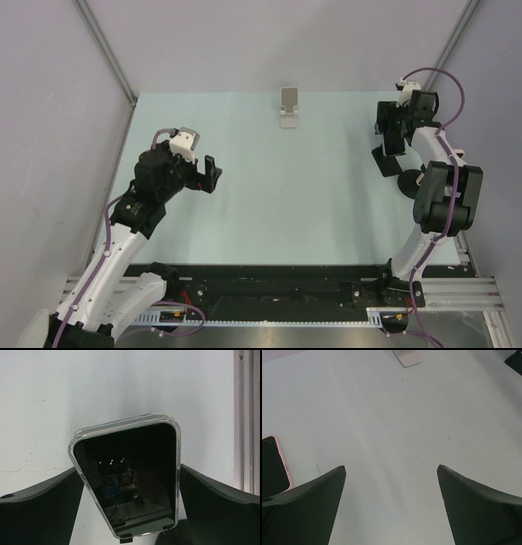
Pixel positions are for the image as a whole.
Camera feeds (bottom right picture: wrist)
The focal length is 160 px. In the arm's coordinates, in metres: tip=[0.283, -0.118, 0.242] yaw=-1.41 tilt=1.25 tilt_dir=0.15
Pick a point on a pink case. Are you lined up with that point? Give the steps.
Pink case: pixel (274, 470)
Going straight down, the gripper lands at: (389, 492)
Gap right in the picture ≈ -0.266 m
Gap up in the picture ≈ 0.048 m
Picture right, in the arm's axes = (cos(yaw), sin(yaw)) = (cos(-1.41), sin(-1.41)) = (0.160, -0.987)
Picture up, in the arm's axes = (-sin(yaw), cos(yaw)) = (0.987, 0.160)
Move = gap right × picture right + gap up × picture up = -0.266 × (0.160, -0.987) + 0.048 × (0.987, 0.160) = (0.005, 0.270) m
New position = tip + move = (0.283, -0.118) + (0.005, 0.270) = (0.288, 0.152) m
Distance to move = √(0.005² + 0.270²) = 0.270 m
Lined up (within 0.02 m)? 0.270 ≥ 0.02, so no
